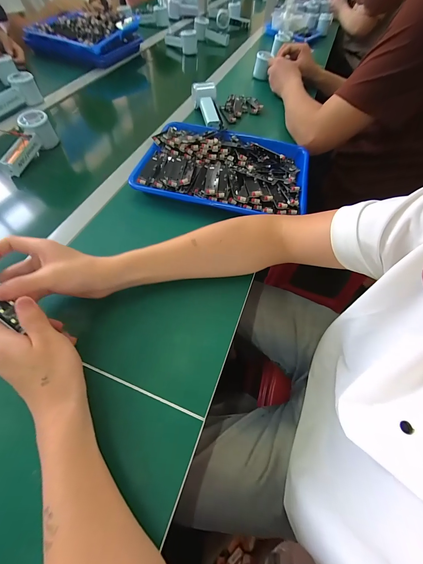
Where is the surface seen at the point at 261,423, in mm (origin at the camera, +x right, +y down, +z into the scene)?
(89, 248, 465)

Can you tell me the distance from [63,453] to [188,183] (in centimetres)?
41.3

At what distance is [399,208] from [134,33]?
101.9 cm

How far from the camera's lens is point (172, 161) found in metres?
0.482

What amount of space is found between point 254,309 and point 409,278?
0.347m

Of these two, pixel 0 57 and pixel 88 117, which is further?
pixel 88 117

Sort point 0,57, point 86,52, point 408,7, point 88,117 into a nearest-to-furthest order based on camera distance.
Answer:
point 408,7 < point 0,57 < point 86,52 < point 88,117

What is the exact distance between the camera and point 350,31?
99.9 cm

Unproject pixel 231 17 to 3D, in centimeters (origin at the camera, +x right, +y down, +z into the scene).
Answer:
(8.3, -110.6, 93.8)

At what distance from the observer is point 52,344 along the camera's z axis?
0.851ft

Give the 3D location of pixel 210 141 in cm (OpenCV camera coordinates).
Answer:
(-0.1, -28.7, 47.9)

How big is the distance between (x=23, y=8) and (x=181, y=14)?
61.6 centimetres

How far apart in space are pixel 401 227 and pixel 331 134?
387 millimetres

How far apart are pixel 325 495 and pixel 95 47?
1.101 meters

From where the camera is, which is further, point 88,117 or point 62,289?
point 88,117

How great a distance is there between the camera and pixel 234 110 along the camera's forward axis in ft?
2.039

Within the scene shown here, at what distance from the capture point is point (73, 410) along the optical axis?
9.79 inches

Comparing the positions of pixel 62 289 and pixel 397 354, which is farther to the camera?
pixel 62 289

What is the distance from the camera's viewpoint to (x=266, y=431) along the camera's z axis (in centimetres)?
43.4

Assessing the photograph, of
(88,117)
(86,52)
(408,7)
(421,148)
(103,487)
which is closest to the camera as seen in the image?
(103,487)

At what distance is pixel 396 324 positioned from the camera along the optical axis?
0.266 meters

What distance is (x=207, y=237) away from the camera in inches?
13.42

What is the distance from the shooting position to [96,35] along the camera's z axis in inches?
29.26
